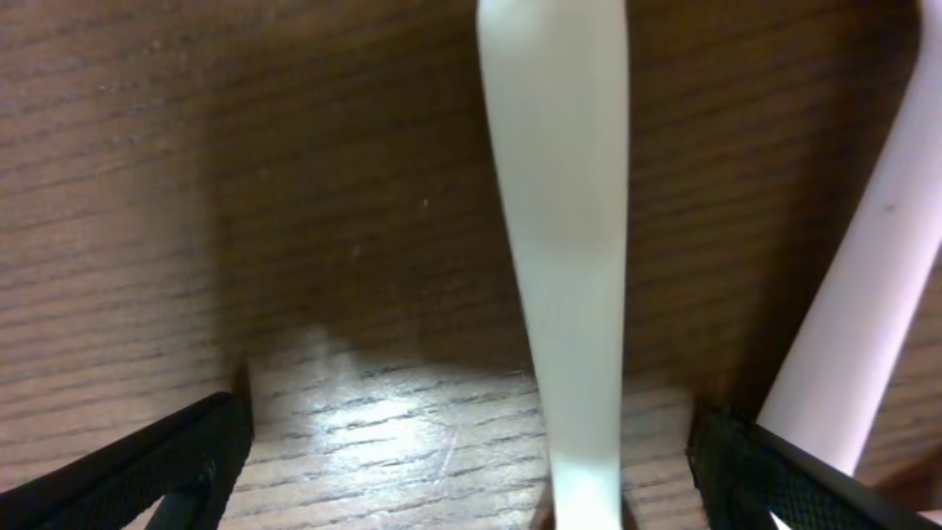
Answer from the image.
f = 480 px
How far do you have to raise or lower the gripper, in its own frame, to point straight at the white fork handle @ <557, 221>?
up by 4.3 cm
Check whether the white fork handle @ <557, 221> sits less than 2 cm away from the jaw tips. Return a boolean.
false
